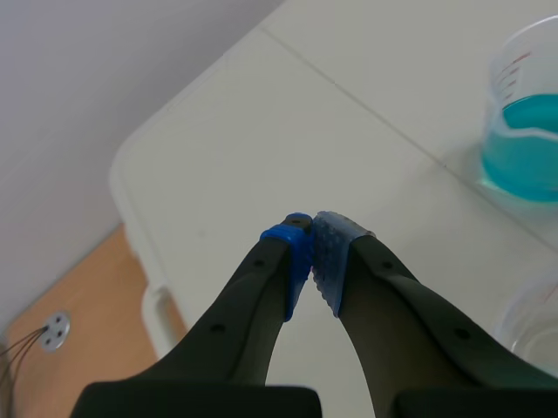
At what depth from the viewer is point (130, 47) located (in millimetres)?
501

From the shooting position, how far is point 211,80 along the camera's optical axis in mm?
426

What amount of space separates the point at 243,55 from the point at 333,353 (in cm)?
35.5

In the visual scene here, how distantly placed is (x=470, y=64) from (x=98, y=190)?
60.7 cm

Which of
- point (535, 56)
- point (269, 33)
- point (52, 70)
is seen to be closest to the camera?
point (535, 56)

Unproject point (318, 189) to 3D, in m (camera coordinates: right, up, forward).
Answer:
(0.033, 0.024, 0.309)

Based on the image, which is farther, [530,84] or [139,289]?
[139,289]

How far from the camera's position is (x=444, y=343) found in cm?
6.1

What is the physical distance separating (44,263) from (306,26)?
2.105 feet

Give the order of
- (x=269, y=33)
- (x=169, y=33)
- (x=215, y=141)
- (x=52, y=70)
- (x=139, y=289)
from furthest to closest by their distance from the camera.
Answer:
(x=139, y=289) → (x=169, y=33) → (x=52, y=70) → (x=269, y=33) → (x=215, y=141)

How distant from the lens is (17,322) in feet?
2.30

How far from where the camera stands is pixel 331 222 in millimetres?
105

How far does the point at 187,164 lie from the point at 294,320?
8.39 inches

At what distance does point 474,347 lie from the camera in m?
0.06

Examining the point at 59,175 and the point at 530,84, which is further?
the point at 59,175

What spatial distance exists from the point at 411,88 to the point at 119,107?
451 millimetres

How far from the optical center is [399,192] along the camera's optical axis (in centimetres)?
28.0

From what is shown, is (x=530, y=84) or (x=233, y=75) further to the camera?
(x=233, y=75)

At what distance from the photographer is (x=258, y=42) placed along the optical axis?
422 millimetres

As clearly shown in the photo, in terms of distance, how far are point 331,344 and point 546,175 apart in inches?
7.01

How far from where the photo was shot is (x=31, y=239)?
0.61 m

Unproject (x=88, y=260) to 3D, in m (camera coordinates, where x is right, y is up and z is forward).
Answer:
(-0.394, -0.092, 0.694)

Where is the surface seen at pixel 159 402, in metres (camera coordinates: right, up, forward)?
(-0.016, -0.024, 0.044)
